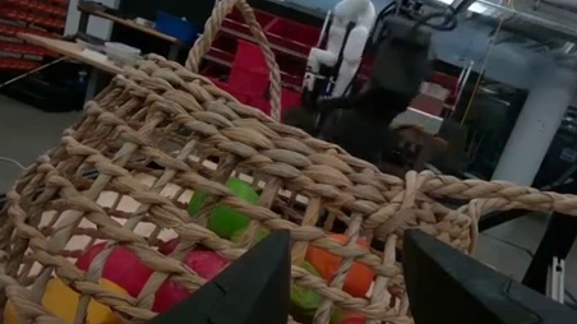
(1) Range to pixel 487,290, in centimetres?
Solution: about 6.8 cm
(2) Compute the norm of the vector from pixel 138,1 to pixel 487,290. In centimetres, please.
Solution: about 484.5 cm
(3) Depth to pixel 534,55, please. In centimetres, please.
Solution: about 424.2 cm
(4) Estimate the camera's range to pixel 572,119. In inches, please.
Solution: about 165.6 in
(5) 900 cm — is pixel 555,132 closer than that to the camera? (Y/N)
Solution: Y
